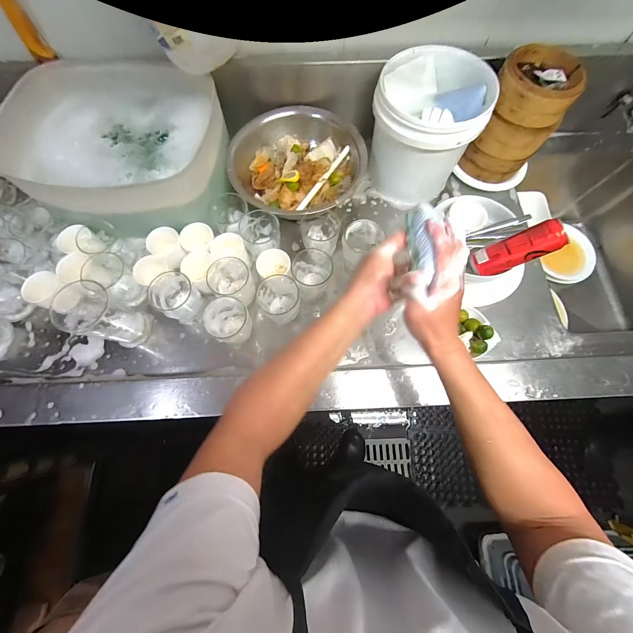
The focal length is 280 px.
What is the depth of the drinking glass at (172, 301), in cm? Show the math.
Edges: (151, 282), (198, 320)
True span ≈ 11.8 cm
Apparent span = √((198 − 151)² + (320 − 282)²) = 60 px
Distance from the camera = focal length × true span ÷ apparent span = 280 × 11.8 ÷ 60 = 55.1 cm
